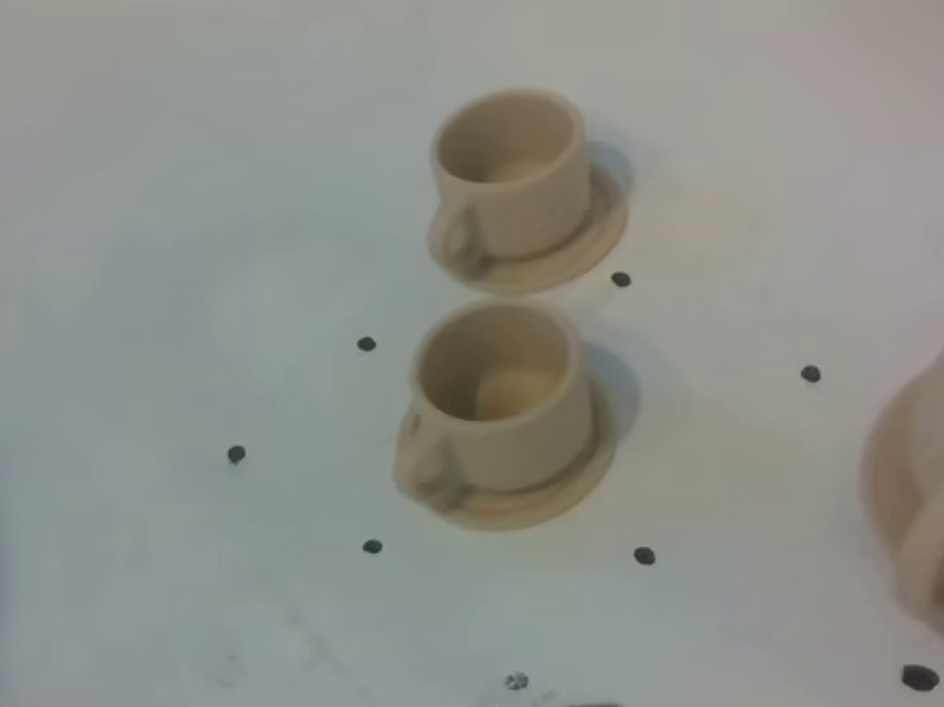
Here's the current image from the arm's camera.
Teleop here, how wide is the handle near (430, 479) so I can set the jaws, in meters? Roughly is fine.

About 0.03 m

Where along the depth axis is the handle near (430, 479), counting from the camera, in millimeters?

About 429 mm

